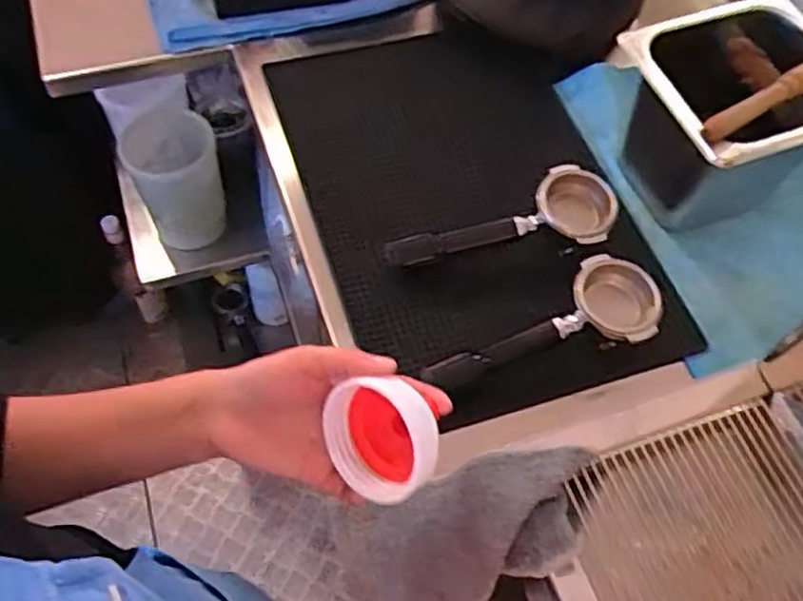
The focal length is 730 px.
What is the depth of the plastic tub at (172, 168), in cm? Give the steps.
Edge pixels: (146, 110), (215, 241)
Actual size ≈ 22.2 cm
Size in pixels = √((215 - 146)² + (241 - 110)²) = 148 px
Depth = focal length × actual size / size in pixels = 730 × 22.2 / 148 = 109.5 cm
